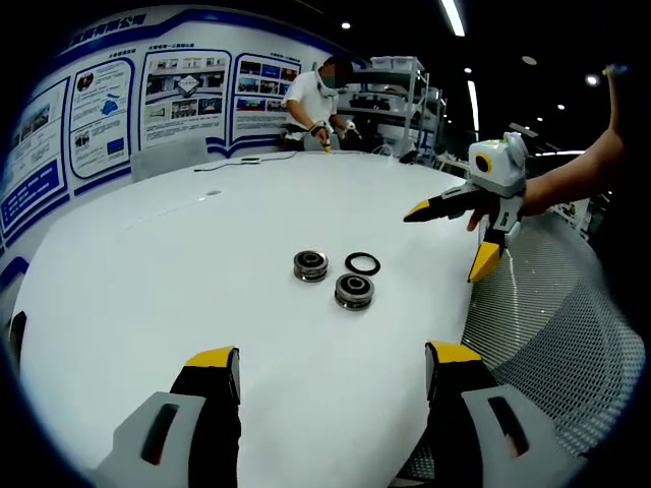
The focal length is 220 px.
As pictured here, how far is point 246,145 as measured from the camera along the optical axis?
2159mm

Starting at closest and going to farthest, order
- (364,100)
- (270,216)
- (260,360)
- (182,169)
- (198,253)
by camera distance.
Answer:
(260,360) → (198,253) → (270,216) → (182,169) → (364,100)

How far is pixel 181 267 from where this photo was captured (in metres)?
0.243

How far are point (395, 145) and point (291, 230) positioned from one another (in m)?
2.331

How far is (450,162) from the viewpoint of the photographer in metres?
3.785

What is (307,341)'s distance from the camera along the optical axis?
7.15 inches

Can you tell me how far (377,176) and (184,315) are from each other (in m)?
0.802

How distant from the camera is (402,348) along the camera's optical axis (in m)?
0.179

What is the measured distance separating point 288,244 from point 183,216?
0.263 metres

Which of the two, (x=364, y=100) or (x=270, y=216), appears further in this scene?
(x=364, y=100)

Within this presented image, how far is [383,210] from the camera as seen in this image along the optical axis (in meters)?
0.476

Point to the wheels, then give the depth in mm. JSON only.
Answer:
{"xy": [354, 290], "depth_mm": 217}

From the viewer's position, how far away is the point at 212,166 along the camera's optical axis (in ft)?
2.766

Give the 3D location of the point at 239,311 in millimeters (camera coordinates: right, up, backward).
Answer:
(-92, -64, -200)

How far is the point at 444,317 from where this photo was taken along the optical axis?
213 mm

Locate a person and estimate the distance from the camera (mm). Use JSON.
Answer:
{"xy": [320, 96], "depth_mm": 1350}

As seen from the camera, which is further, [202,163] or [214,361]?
[202,163]

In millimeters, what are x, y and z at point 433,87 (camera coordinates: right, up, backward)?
(1605, 2484, -2344)

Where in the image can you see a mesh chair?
(569,336)

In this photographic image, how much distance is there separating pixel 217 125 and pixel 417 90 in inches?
100.71
